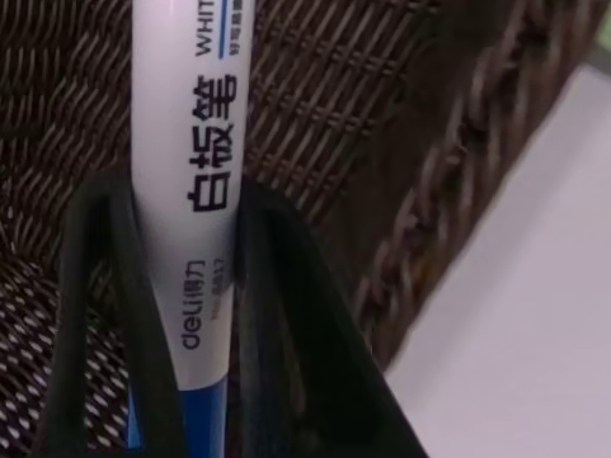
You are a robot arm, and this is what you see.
Prompt: Camera distance of the white marker at x=198, y=18?
Response: 10.3 centimetres.

Prompt: Camera distance of pixel x=294, y=23?
Response: 28.8 centimetres.

Prompt: Camera distance of pixel x=604, y=421?
Response: 28.2 centimetres.

Prompt: Camera distance of pixel x=341, y=28?
Response: 28.1 centimetres.

Prompt: Camera distance of pixel x=393, y=346?
Response: 20.5 centimetres.

Prompt: Camera distance of pixel x=408, y=20?
Response: 27.5 centimetres.

Prompt: Quick one: depth of pixel x=457, y=151?
Response: 18.9 centimetres.

Prompt: Depth of pixel x=460, y=363 from the viewer?
Response: 29.6 centimetres.

